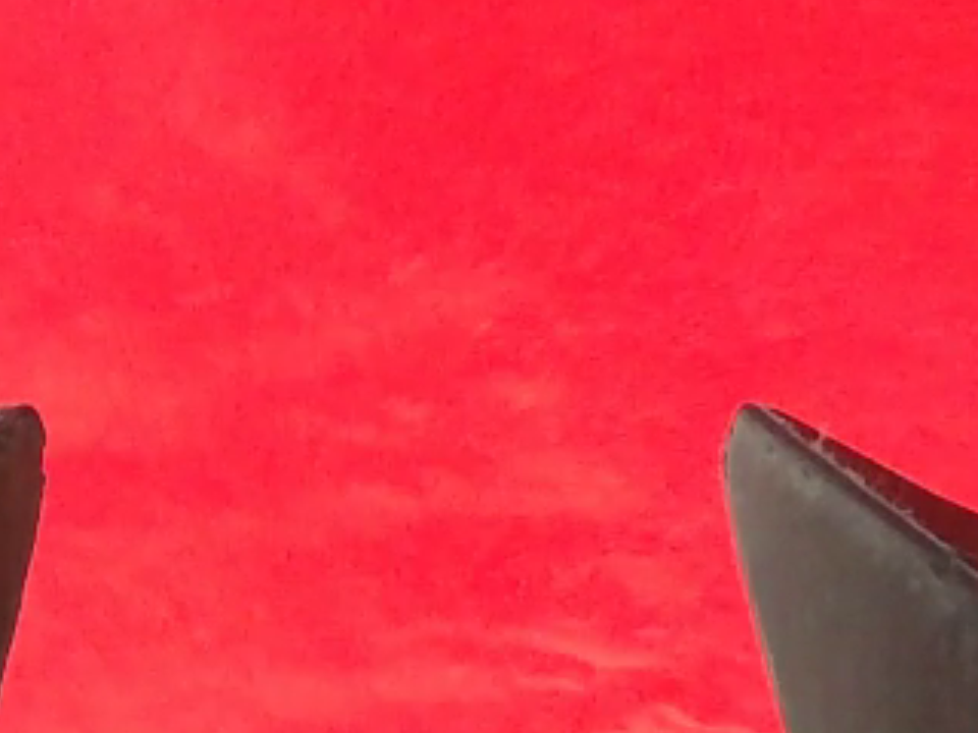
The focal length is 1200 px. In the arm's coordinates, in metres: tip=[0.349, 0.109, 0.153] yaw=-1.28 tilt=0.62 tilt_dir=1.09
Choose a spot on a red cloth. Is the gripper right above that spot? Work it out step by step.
Red cloth: pixel (377, 19)
Where the gripper would land: (680, 107)
Gap right in the image ≈ -0.073 m
Gap up in the image ≈ 0.013 m
Image right, in the arm's axes = (cos(yaw), sin(yaw)) = (cos(-1.28), sin(-1.28)) = (0.287, -0.958)
Image up, in the arm's axes = (-sin(yaw), cos(yaw)) = (0.958, 0.287)
Move = gap right × image right + gap up × image up = -0.073 × (0.287, -0.958) + 0.013 × (0.958, 0.287) = (-0.008, 0.074) m
New position = tip + move = (0.349, 0.109) + (-0.008, 0.074) = (0.341, 0.183) m
Distance to move = √((-0.008)² + 0.074²) = 0.074 m
Lined up (within 0.02 m)? 0.074 ≥ 0.02, so no
